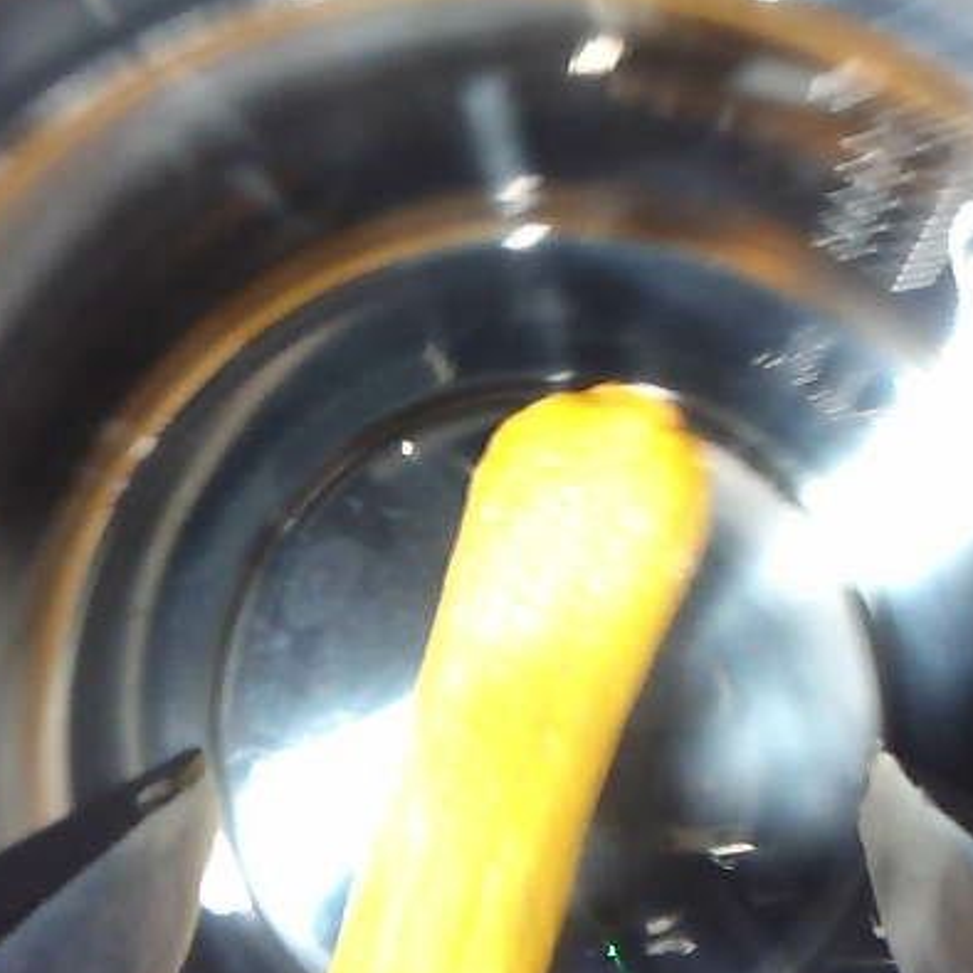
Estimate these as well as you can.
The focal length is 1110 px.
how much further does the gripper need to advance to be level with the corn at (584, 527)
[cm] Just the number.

4.3

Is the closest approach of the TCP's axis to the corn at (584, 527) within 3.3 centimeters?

yep

